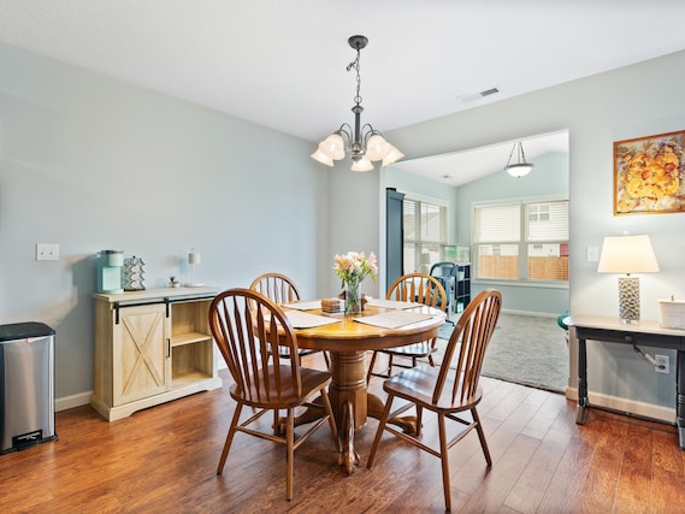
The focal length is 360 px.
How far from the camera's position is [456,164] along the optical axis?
249 inches

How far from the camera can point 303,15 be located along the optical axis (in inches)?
84.2

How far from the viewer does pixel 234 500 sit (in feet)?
5.51

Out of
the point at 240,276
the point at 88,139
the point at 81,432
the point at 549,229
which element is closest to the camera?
the point at 81,432

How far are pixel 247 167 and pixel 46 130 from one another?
5.35 ft

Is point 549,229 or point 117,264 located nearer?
point 117,264

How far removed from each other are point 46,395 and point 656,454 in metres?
3.62

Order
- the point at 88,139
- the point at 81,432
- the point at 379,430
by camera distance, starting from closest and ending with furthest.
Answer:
1. the point at 379,430
2. the point at 81,432
3. the point at 88,139

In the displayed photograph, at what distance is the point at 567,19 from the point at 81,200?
3.55 meters

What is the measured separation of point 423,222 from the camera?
22.6ft

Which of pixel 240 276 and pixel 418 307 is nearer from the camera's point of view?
pixel 418 307

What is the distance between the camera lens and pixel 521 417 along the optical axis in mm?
2467

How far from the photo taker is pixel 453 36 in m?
2.29

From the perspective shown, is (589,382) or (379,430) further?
(589,382)

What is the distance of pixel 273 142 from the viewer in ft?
13.5

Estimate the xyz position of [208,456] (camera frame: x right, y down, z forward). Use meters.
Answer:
(-0.75, 1.12, 2.06)

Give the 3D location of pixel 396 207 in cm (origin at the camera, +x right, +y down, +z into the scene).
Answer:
(70, -63, 458)

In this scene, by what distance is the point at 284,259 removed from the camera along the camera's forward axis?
4.24 metres

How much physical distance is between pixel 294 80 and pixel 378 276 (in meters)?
2.23

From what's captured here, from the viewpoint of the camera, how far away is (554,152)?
6345mm

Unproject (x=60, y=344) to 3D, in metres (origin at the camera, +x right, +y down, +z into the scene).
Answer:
(-2.05, 0.64, 2.73)

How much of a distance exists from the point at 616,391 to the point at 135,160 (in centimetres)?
421

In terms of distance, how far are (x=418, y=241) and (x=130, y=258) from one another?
4905 millimetres
